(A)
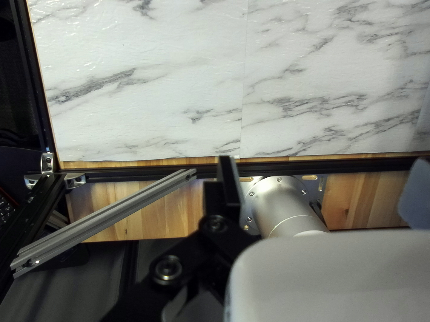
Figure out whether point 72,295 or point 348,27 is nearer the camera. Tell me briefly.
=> Closer: point 348,27
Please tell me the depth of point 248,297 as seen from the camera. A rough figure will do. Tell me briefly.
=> 0.07 m from the camera.
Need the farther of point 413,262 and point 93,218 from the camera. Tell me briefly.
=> Looks like point 93,218.
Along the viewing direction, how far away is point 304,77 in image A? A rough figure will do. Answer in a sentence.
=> The camera is 0.51 m from point 304,77 in image A.
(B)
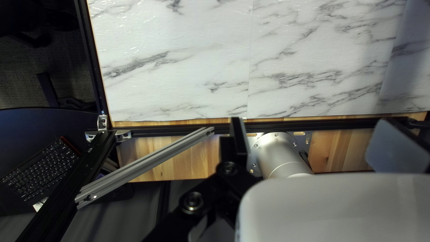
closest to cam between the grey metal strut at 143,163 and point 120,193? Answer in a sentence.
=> It looks like the grey metal strut at 143,163 is nearer.
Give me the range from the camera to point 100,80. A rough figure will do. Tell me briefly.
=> Roughly 0.49 m.
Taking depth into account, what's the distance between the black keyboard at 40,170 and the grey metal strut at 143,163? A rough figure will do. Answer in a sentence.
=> My estimate is 0.57 m.
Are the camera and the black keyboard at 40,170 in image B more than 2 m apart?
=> no
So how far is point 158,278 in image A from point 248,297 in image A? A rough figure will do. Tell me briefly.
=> ~0.03 m
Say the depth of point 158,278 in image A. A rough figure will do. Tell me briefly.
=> 0.09 m from the camera.
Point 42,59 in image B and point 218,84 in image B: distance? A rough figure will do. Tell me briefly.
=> ~1.26 m
